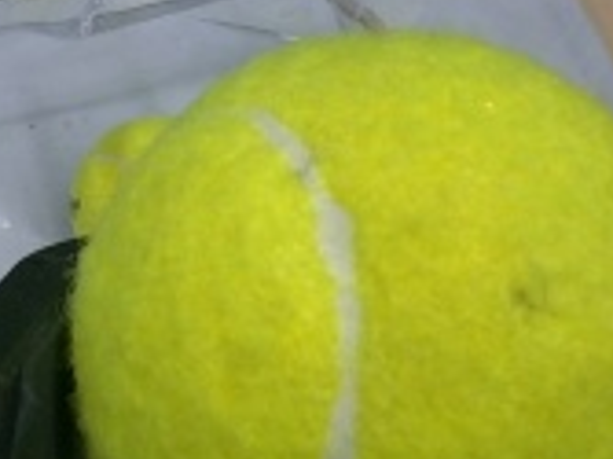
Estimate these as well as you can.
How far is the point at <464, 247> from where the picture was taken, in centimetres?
6.4 centimetres

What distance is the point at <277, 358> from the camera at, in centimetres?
6.2 centimetres

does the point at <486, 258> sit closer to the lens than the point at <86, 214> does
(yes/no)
yes

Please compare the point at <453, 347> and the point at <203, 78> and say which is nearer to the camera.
the point at <453, 347>

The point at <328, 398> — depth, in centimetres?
6.1 centimetres

